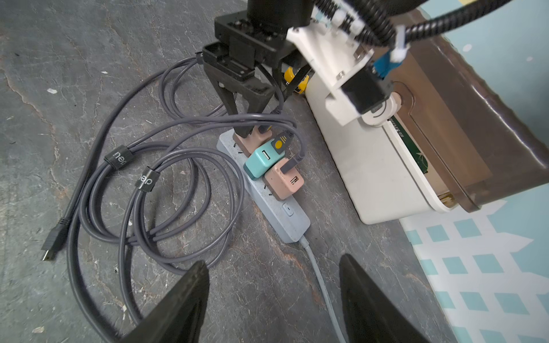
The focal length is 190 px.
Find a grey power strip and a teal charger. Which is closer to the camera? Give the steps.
Grey power strip: pixel (286, 217), depth ≈ 26.5 cm
Teal charger: pixel (266, 156), depth ≈ 23.5 cm
Depths: 23.5 < 26.5
Closer: teal charger
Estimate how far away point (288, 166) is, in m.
0.224
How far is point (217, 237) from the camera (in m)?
0.232
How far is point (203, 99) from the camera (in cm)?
31.8
